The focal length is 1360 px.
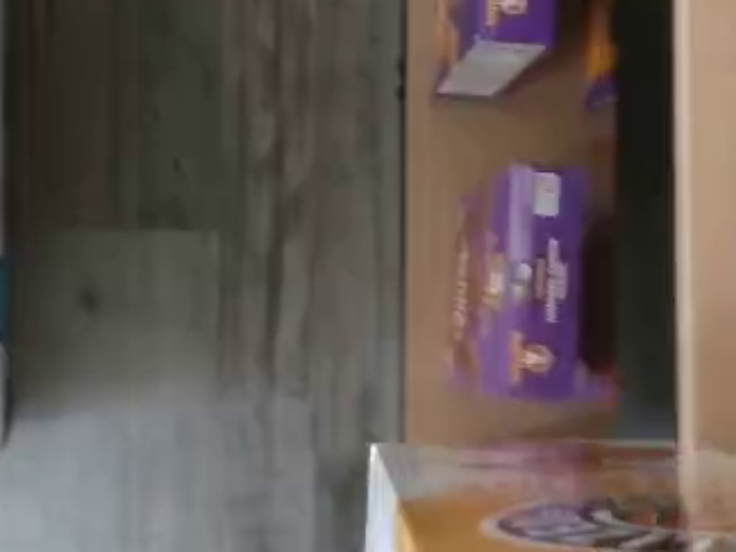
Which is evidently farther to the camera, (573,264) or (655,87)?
(573,264)

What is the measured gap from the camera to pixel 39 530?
1032mm

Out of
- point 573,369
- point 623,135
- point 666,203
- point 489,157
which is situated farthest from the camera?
point 489,157

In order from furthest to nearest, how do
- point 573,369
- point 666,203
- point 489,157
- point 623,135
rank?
point 489,157 → point 573,369 → point 623,135 → point 666,203

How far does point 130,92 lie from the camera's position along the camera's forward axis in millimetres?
1058

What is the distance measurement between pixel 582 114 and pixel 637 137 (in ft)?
2.060

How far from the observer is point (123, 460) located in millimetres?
1041

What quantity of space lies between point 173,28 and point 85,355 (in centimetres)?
25.9

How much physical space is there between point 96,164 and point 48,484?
0.240 metres

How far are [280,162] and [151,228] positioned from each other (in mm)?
111

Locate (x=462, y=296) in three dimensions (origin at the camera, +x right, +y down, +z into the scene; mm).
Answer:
(65, 14, 944)

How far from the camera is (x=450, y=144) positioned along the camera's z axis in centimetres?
100.2

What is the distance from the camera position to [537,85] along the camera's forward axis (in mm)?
1008

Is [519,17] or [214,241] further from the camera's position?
[214,241]

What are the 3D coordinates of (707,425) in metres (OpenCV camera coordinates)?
(0.086, 0.038, 0.344)

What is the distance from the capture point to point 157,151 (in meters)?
1.057

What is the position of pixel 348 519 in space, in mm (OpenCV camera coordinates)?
(-14, 185, 1054)

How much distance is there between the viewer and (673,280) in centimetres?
36.0

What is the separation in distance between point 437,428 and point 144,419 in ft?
0.735

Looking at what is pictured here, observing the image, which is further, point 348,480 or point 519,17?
point 348,480

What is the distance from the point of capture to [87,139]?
105.3cm

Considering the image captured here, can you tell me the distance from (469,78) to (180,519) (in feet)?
1.301

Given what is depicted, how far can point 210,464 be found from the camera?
1.047m
